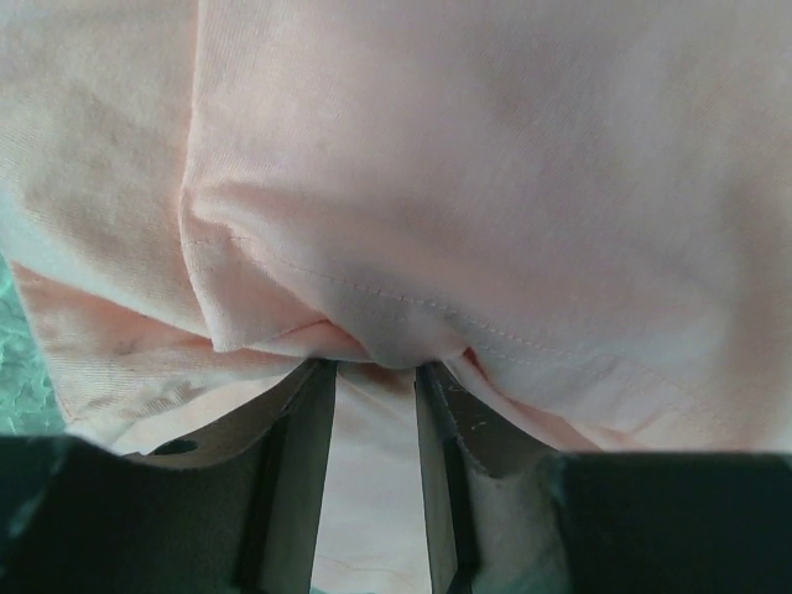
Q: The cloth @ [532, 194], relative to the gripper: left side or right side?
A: right
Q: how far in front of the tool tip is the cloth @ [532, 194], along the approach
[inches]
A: 0.5 in
